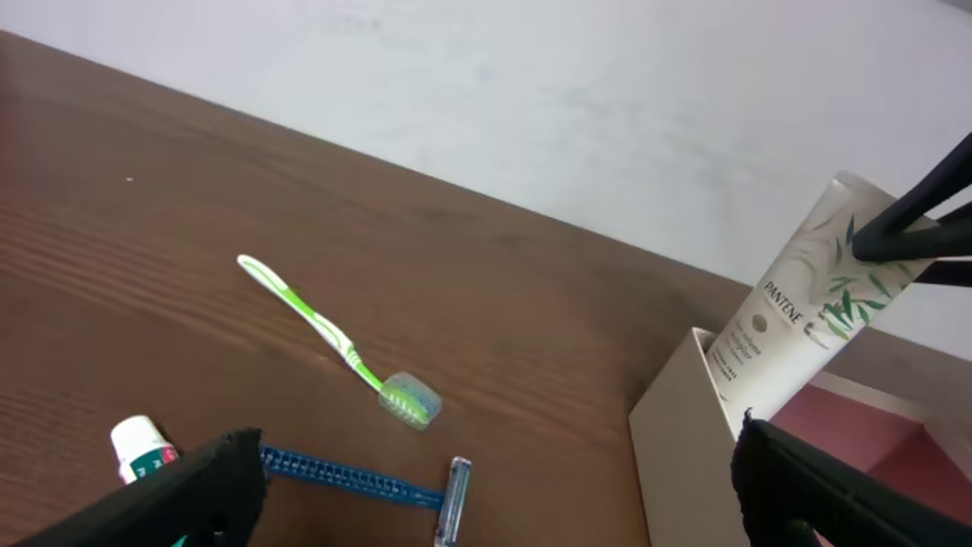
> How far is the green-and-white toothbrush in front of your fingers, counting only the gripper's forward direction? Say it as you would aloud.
sixteen centimetres
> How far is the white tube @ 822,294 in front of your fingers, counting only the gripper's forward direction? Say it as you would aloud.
fourteen centimetres
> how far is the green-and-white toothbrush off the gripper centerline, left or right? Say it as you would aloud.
five centimetres to the left
